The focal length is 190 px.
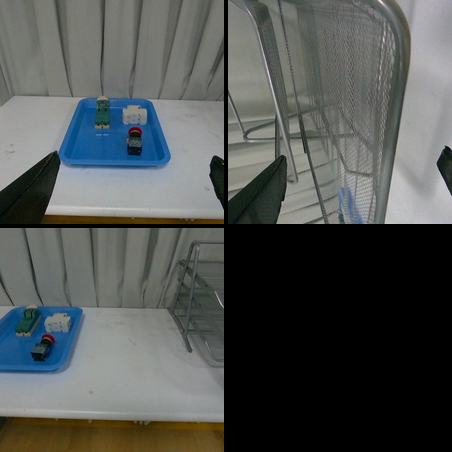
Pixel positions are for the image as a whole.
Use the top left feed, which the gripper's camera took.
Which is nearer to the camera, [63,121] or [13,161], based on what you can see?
[13,161]

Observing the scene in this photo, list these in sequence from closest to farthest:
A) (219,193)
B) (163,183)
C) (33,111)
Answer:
(219,193) → (163,183) → (33,111)

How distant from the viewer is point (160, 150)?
1.512 ft

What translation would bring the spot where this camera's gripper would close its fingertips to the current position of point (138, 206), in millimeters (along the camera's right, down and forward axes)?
(41, 159, 252)

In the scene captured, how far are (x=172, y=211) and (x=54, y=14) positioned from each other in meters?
0.619

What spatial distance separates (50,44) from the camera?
0.633m

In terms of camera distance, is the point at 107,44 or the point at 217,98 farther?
the point at 217,98

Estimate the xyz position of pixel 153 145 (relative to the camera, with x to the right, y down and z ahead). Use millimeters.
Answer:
(114, 92, 505)

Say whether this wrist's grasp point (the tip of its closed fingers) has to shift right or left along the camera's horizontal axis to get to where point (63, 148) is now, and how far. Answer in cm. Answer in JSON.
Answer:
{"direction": "left", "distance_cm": 12.7}

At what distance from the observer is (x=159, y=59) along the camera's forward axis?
2.130 ft

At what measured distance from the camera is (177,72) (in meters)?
0.680

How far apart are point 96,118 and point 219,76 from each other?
0.482 m

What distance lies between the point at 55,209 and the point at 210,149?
1.357 feet

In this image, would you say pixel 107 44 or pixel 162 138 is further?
pixel 107 44

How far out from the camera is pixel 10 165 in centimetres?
44.1

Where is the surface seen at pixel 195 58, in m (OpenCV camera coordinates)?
(0.299, -0.192, 0.663)

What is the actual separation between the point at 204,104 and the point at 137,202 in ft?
1.712

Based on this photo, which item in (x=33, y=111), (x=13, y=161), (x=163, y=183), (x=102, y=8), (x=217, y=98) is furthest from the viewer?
(x=217, y=98)

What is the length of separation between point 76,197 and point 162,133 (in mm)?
275

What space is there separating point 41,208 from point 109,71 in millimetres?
627

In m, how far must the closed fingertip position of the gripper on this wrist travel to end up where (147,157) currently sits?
0.385

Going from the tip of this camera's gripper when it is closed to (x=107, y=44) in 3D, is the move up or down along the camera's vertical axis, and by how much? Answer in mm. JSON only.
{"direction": "up", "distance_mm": 250}

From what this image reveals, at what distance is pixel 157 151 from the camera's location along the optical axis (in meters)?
0.479

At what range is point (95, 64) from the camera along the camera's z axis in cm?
67.2

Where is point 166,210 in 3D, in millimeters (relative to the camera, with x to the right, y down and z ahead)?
(105, 187, 348)

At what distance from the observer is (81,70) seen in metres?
0.684

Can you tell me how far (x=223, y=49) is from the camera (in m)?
0.640
